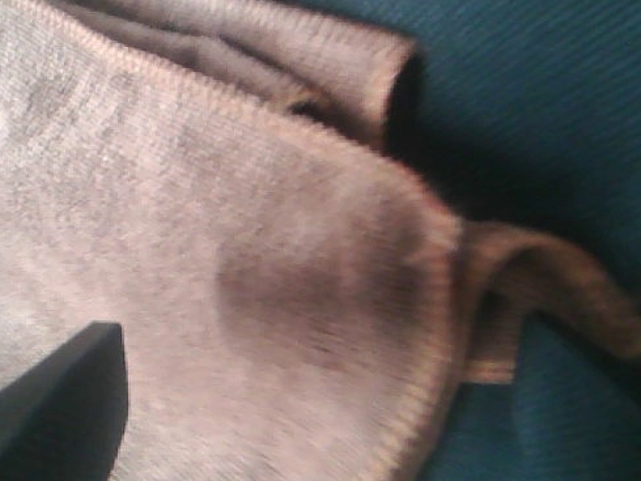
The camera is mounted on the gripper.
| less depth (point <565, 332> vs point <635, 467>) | point <635, 467> |
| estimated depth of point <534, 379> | 11.3 centimeters |
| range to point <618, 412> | 8.8 centimeters |
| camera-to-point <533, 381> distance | 11.3 centimeters |
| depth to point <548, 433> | 10.9 centimeters |
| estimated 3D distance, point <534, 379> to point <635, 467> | 2.9 centimeters |
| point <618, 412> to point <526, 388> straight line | 2.9 centimeters |
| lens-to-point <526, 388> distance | 11.7 centimeters |
